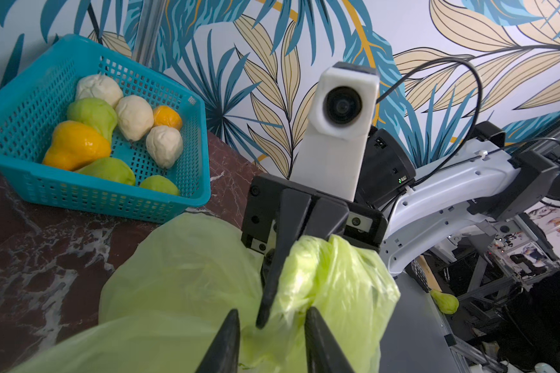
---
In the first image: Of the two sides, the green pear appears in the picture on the left.
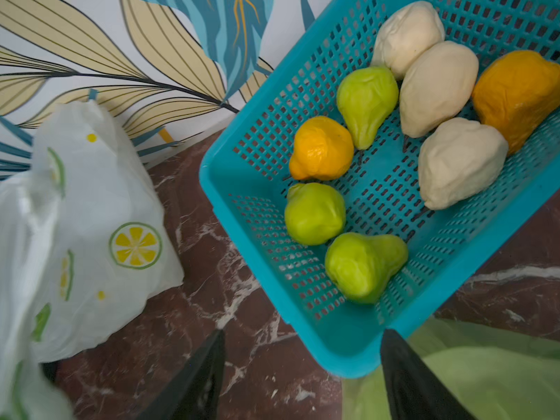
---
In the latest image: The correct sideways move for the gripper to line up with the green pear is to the right.
